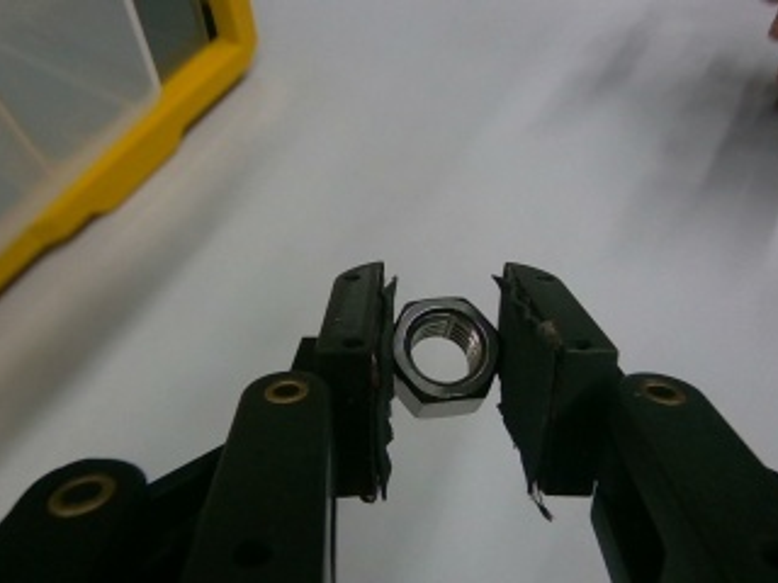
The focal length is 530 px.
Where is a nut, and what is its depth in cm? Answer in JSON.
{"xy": [441, 317], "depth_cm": 11.1}
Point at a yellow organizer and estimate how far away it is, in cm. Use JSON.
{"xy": [127, 159], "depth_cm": 24.3}
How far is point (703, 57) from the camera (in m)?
0.326
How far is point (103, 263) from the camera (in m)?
0.235
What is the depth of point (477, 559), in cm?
18.2
